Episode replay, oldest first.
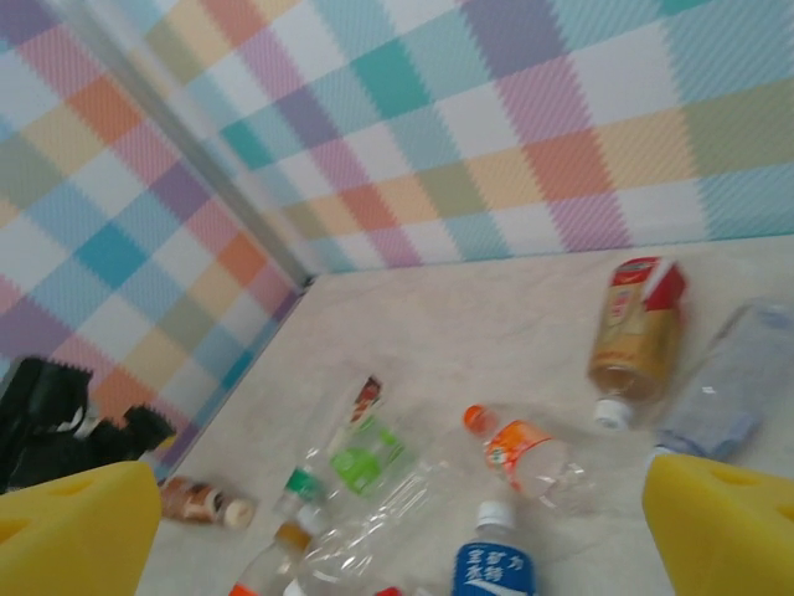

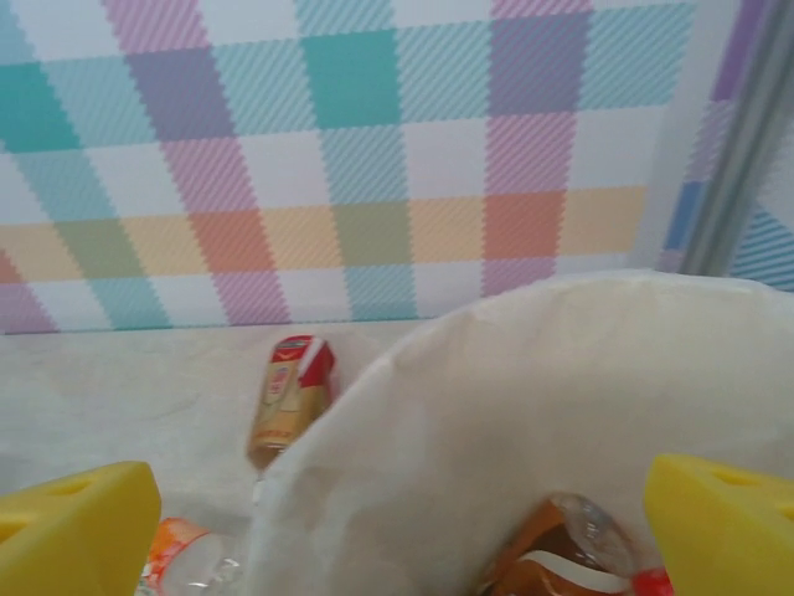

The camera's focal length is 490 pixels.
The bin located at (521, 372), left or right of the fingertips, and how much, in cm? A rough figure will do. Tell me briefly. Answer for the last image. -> Just about 6 cm to the right.
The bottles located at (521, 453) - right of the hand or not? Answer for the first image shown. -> Yes
